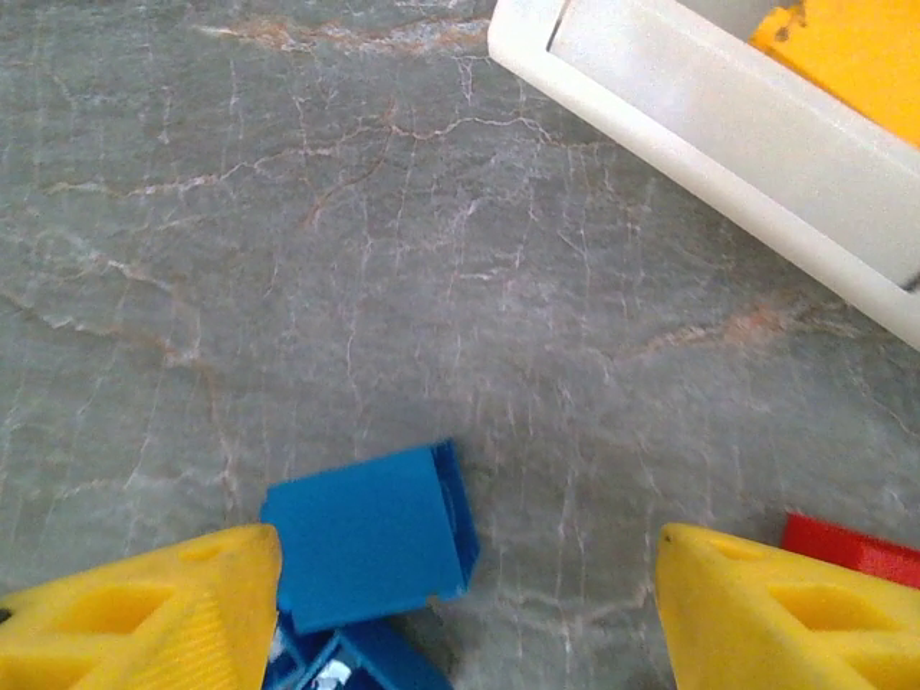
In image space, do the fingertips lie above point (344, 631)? yes
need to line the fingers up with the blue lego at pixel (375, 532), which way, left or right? left
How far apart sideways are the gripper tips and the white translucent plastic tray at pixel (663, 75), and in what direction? right: 0.040 meters
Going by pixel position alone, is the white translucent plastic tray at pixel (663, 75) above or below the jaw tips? above
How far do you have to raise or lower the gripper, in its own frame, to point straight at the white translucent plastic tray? up: 0.071 meters
